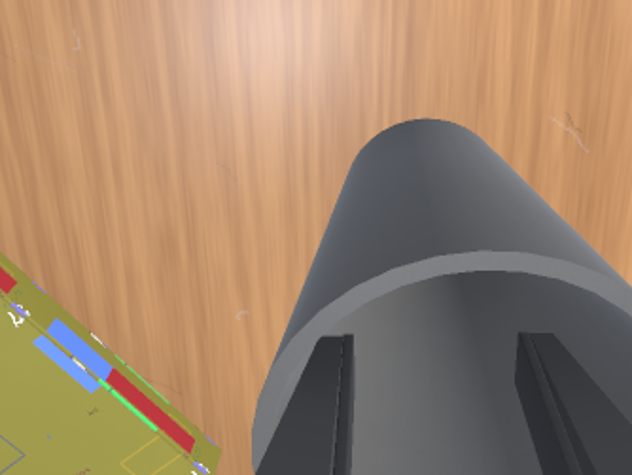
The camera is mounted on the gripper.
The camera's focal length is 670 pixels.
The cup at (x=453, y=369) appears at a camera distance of 6.6 inches.
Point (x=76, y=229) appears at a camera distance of 8.5 inches.
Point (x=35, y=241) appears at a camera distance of 8.6 inches.
